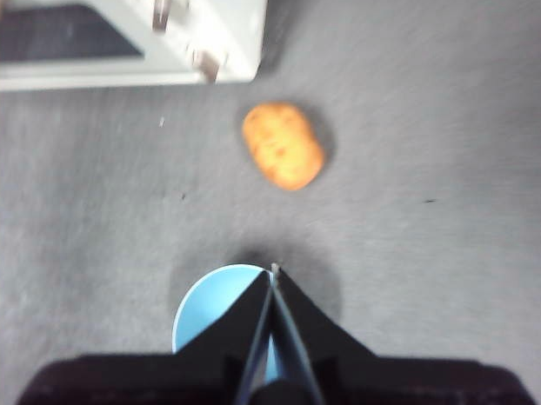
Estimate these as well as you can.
How much distance separates the camera from point (535, 216)? No need to be exact. -> 33 cm
Okay, how far behind point (200, 348) does the table seen at (443, 256) sit? No need to be exact. -> 26 cm
Depth reading at the Toshiba toaster oven seen at (163, 49)? No need to be exact. -> 36 cm
What's the 3D distance the potato seen at (284, 144) to the table seen at (443, 256)? No need to be exact. -> 17 cm
Depth order question: does the potato seen at (284, 144) come after point (23, 136) going away from the camera? (yes/no) -> no
How far is the Toshiba toaster oven seen at (163, 49) away from point (535, 216)? No need to be exact. -> 36 cm
